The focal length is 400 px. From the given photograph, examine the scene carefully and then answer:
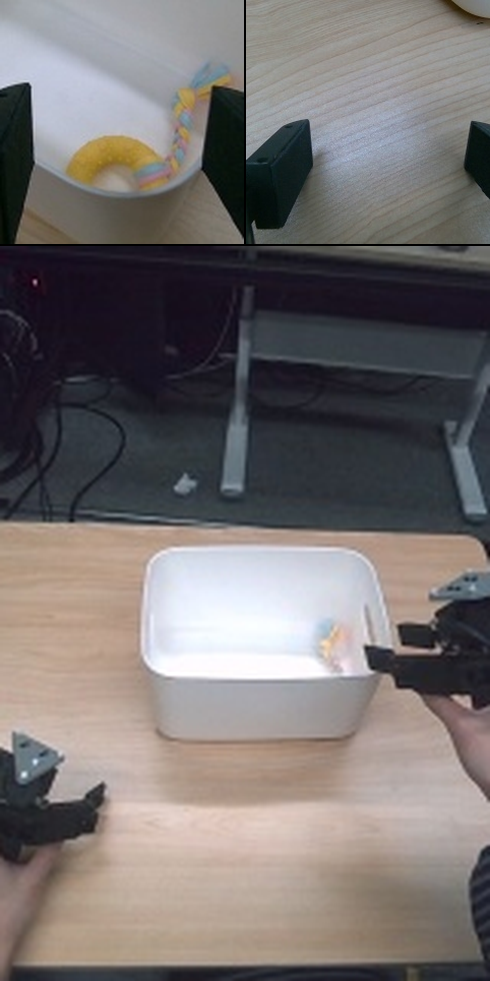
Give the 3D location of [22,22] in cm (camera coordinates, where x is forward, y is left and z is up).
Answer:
(36.2, 9.3, 9.2)

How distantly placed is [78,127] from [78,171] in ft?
0.16

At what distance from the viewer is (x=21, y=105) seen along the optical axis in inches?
3.66

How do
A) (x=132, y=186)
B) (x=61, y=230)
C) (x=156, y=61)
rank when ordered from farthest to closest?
(x=156, y=61), (x=132, y=186), (x=61, y=230)

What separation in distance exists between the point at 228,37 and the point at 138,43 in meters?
0.08

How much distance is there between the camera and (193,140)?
300 mm

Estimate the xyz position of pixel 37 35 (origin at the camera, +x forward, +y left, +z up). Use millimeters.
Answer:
(355, 77, 79)

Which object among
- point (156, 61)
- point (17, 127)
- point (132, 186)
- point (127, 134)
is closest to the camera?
point (17, 127)

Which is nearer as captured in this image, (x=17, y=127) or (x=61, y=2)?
(x=17, y=127)

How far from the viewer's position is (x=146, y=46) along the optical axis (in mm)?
341

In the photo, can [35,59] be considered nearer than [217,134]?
No

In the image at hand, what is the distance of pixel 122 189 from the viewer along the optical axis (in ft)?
0.94

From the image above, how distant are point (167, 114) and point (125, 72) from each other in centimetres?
5.2

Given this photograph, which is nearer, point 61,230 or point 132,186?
point 61,230

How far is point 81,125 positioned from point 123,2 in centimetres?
10.7

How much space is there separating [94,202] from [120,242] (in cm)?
6.7

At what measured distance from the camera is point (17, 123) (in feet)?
0.29

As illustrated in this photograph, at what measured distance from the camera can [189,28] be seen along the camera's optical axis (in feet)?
1.00

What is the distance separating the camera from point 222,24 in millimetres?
284

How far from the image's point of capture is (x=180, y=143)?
293 mm

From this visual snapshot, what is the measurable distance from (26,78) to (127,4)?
0.10 metres

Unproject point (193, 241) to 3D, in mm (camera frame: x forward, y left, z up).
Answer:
(275, -47, -79)

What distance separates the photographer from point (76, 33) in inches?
13.94
